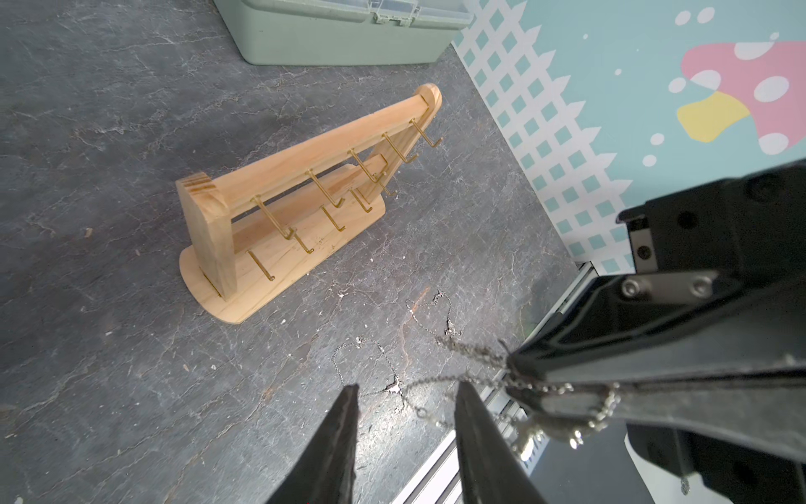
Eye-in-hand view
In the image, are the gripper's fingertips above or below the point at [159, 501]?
above
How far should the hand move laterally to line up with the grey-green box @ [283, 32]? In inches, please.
6.2 inches to the left
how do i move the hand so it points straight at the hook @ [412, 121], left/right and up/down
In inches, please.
0.3 inches to the right, 2.6 inches up
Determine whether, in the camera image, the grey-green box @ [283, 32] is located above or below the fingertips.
above
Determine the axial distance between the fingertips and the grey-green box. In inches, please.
14.9 inches
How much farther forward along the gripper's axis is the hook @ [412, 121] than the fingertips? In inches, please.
8.7 inches
